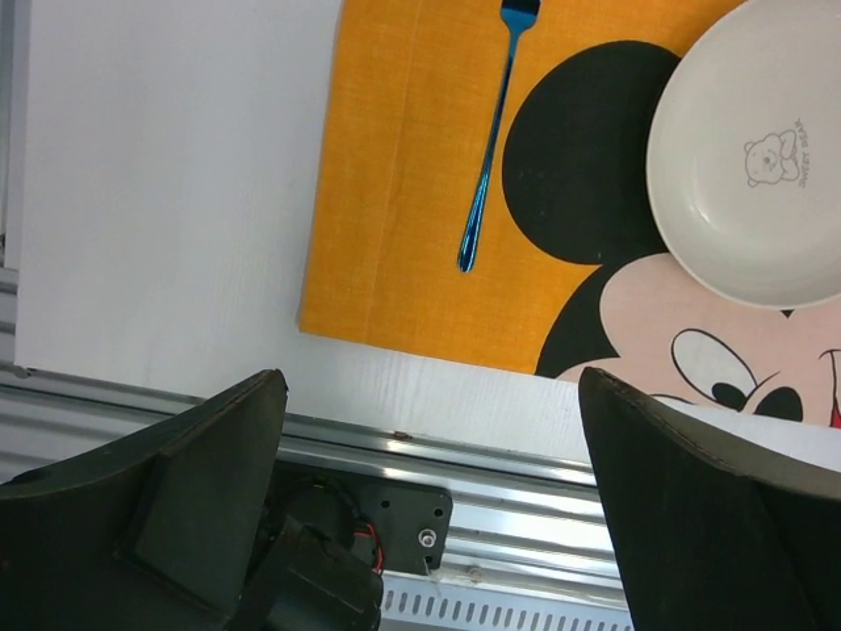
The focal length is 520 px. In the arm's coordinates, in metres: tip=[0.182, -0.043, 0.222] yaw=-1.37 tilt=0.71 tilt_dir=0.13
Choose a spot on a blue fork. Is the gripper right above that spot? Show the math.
Blue fork: at (521, 23)
Spot straight below the gripper: (415, 296)
Gap right in the image: about 0.068 m
Gap up in the image: about 0.176 m
Image right, in the arm's axes = (cos(yaw), sin(yaw)) = (cos(-1.37), sin(-1.37)) = (0.199, -0.980)
Image up, in the arm's axes = (-sin(yaw), cos(yaw)) = (0.980, 0.199)
Move = gap right * image right + gap up * image up = 0.068 * (0.199, -0.980) + 0.176 * (0.980, 0.199) = (0.186, -0.032) m
Goal = tip + move = (0.182, -0.043) + (0.186, -0.032) = (0.368, -0.075) m
Distance to move = sqrt(0.186^2 + (-0.032)^2) = 0.189 m
Lined up (within 0.02 m)? 0.189 >= 0.02, so no
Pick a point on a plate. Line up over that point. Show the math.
Plate: at (743, 163)
Spot straight below the gripper: (415, 296)
Gap right in the image: about 0.221 m
Gap up in the image: about 0.089 m
Image right, in the arm's axes = (cos(yaw), sin(yaw)) = (cos(-1.37), sin(-1.37)) = (0.199, -0.980)
Image up, in the arm's axes = (-sin(yaw), cos(yaw)) = (0.980, 0.199)
Move = gap right * image right + gap up * image up = 0.221 * (0.199, -0.980) + 0.089 * (0.980, 0.199) = (0.131, -0.199) m
Goal = tip + move = (0.182, -0.043) + (0.131, -0.199) = (0.313, -0.242) m
Distance to move = sqrt(0.131^2 + (-0.199)^2) = 0.238 m
Already lined up (within 0.02 m)? 0.238 >= 0.02, so no
